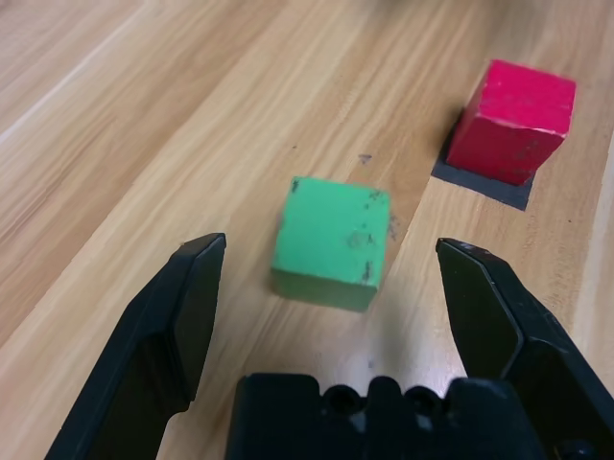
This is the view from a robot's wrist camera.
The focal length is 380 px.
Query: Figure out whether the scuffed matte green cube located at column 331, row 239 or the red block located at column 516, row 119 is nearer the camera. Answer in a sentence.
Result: Between the red block located at column 516, row 119 and the scuffed matte green cube located at column 331, row 239, the one closer to the camera is the scuffed matte green cube.
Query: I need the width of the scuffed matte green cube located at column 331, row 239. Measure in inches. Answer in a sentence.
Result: The real width of the scuffed matte green cube located at column 331, row 239 is roughly 1.5 inches.
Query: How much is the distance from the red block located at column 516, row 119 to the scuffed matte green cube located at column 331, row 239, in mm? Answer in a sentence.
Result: A string stretched from the red block located at column 516, row 119 to the scuffed matte green cube located at column 331, row 239 would measure 99 millimetres.
